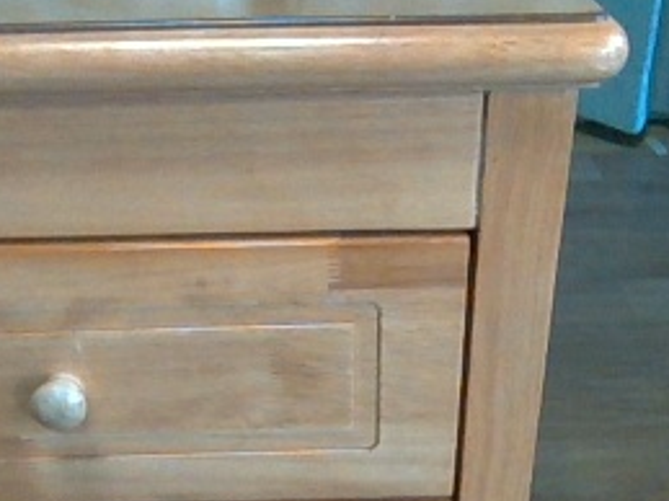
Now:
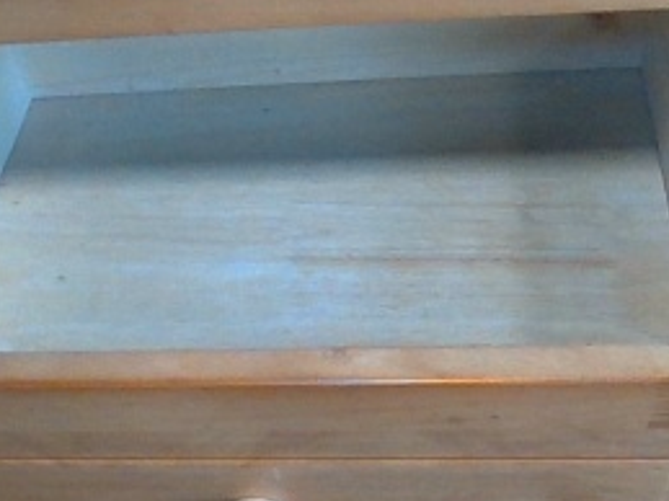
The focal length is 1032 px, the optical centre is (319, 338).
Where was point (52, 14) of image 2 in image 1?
out of view
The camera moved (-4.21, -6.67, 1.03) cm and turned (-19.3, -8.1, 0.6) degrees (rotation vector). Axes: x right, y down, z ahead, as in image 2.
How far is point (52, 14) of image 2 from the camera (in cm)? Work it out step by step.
Same point in image 1: out of view, so can't triangulate
Depth ~ 40.4 cm
